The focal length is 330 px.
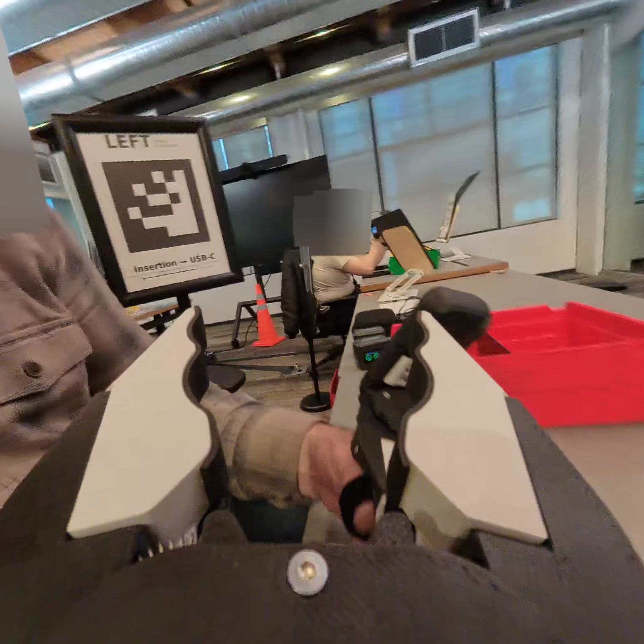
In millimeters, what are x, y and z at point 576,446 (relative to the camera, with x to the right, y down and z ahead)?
(271, 135, 365)

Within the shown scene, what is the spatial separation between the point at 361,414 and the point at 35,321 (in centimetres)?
26.2

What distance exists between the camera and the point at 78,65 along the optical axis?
3033mm

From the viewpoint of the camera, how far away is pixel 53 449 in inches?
2.67

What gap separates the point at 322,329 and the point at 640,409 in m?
2.070

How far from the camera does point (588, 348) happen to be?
0.369 m

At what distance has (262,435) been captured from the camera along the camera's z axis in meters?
0.317

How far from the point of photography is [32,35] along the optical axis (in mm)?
2487

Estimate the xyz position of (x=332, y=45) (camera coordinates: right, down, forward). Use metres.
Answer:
(0.108, -3.300, 4.277)

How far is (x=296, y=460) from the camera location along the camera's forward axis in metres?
0.297

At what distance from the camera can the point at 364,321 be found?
1042 millimetres

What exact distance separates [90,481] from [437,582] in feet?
0.211

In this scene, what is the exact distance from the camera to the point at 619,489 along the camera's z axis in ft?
0.982

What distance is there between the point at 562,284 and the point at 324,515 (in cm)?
122.5

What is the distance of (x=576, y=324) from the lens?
20.89 inches

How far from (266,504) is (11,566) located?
381mm

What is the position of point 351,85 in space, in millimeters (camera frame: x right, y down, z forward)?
(328, -2728, 4124)

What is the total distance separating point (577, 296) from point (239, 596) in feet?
3.994
